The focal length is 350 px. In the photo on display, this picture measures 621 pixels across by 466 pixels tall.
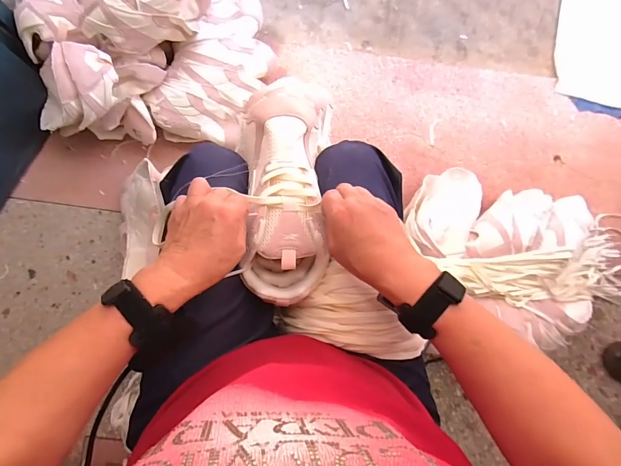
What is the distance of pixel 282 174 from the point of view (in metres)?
0.392

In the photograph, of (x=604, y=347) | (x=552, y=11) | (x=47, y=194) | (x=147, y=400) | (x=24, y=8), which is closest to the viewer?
(x=147, y=400)

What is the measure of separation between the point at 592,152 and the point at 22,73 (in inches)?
54.49

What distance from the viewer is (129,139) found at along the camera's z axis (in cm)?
83.0

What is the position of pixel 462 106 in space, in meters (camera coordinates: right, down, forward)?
(0.391, -0.330, 0.956)

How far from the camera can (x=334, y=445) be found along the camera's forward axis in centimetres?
18.1

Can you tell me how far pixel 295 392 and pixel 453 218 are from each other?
2.271ft

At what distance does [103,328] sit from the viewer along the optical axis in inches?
9.98

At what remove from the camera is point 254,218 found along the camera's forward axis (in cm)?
38.6

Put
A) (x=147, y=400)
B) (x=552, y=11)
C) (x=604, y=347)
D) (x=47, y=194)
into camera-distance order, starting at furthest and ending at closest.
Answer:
(x=552, y=11) → (x=604, y=347) → (x=47, y=194) → (x=147, y=400)

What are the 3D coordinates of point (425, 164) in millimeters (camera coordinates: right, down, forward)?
(293, -178, 943)

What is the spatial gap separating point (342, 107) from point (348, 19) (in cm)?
24.1

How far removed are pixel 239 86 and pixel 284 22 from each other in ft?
0.927

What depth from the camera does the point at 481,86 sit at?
3.213 ft

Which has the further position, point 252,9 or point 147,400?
point 252,9

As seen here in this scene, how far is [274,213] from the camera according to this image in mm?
387

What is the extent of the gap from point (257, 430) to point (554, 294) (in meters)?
0.847

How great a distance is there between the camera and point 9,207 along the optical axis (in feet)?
2.614

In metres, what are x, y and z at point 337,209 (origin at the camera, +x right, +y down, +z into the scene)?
(0.024, -0.023, 0.342)

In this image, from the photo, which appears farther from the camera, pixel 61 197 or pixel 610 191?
pixel 610 191

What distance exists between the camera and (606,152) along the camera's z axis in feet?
3.320

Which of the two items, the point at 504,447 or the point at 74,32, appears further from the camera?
the point at 74,32

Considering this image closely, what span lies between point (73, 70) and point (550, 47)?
1.173 metres
